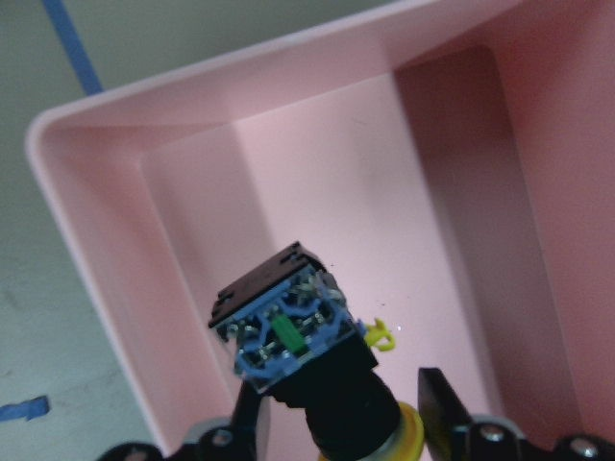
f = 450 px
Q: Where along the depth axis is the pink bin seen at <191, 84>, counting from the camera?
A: It's 0.160 m away.
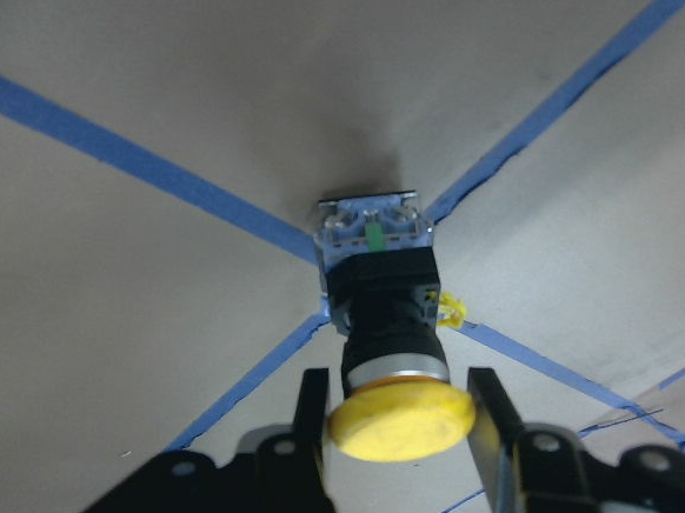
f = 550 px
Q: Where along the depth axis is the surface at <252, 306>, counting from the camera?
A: It's 0.210 m away.
